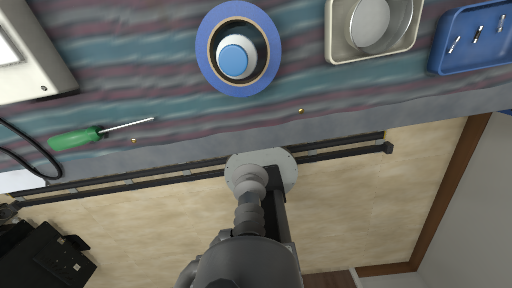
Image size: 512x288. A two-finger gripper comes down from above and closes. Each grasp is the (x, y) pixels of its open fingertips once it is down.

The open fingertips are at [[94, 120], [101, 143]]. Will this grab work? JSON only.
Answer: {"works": true}

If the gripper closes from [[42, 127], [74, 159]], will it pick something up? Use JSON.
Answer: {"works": false, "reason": "slips"}

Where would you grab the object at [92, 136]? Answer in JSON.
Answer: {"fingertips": [[81, 114], [110, 148]]}

